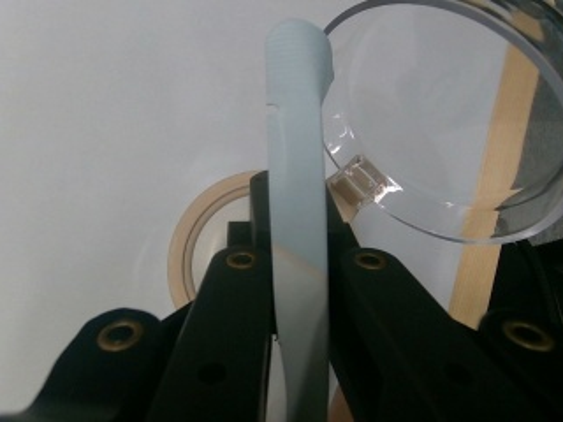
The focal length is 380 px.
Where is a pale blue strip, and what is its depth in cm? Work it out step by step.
Location: (298, 176)
Edge pixels: (270, 220), (326, 220)
Span in pixels = 326 − 270 = 56 px
Actual span ≈ 1.2 cm
Depth = focal length × actual span ÷ span in pixels = 380 × 1.2 ÷ 56 = 8.1 cm
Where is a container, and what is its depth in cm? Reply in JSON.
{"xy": [190, 250], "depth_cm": 15.3}
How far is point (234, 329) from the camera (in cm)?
6.1
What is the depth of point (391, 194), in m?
0.141
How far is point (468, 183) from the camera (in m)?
0.259
